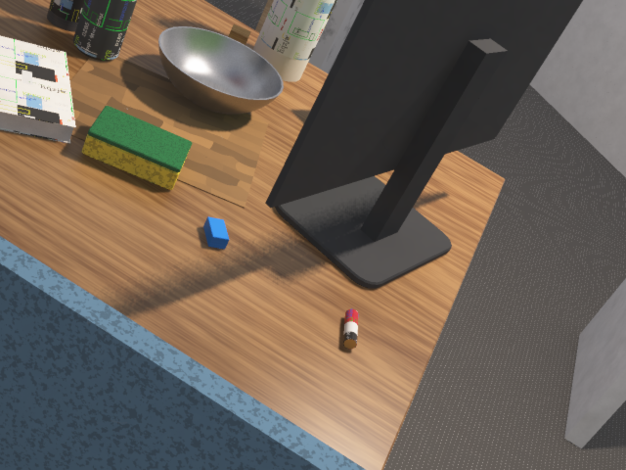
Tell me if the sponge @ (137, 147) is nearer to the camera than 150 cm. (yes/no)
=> yes
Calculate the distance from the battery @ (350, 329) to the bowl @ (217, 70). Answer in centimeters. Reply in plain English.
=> Measured point to point, the battery @ (350, 329) and the bowl @ (217, 70) are 51.1 cm apart.
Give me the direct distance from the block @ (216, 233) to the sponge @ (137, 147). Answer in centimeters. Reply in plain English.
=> In the real scene, the block @ (216, 233) and the sponge @ (137, 147) are separated by 13.6 cm, point to point.
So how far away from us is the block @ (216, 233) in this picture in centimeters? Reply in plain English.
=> The block @ (216, 233) sits 92.3 cm from the camera.
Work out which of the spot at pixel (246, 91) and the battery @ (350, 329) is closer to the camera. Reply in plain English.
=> From the camera's viewpoint, the closer of the spot at pixel (246, 91) and the battery @ (350, 329) is the battery @ (350, 329).
